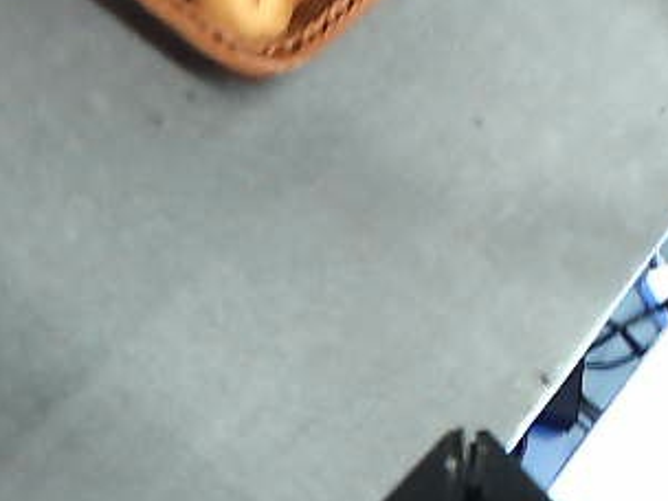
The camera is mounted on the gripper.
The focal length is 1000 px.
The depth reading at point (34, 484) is 0.464 m.
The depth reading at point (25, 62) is 0.563 m.
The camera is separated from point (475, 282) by 0.542 m.
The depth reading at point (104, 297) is 0.509 m.
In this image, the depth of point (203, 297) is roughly 0.516 m.
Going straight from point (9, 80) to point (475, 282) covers 0.269 m.
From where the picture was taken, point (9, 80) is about 0.558 m away.
